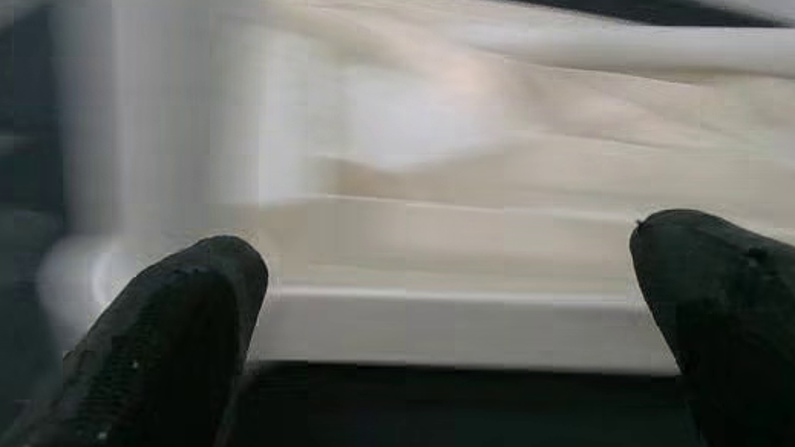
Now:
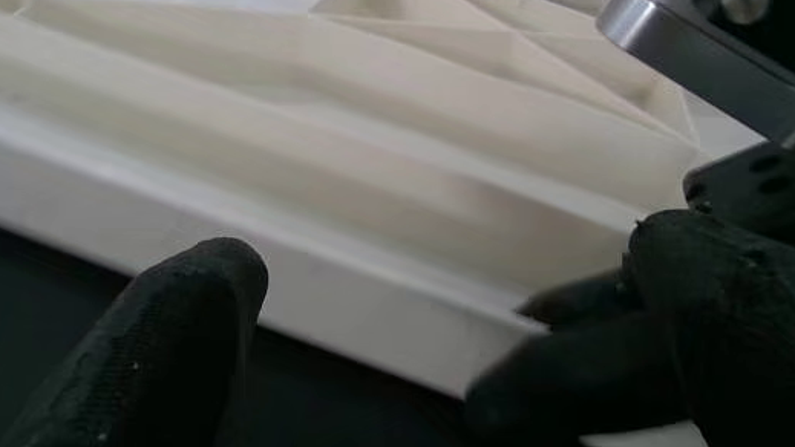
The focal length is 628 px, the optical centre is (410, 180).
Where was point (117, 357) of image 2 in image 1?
on the gripper
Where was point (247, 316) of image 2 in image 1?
on the gripper
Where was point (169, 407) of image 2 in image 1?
on the gripper
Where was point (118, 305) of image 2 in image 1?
on the gripper
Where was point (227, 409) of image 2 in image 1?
on the gripper
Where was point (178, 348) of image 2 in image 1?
on the gripper
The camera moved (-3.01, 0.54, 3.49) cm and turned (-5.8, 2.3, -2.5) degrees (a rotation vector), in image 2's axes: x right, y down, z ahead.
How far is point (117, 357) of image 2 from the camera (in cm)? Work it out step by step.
In image 1: it moves with the camera, so can't triangulate
Depth: about 6.4 cm
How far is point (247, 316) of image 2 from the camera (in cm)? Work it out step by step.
In image 1: it moves with the camera, so can't triangulate
Depth: about 9.0 cm
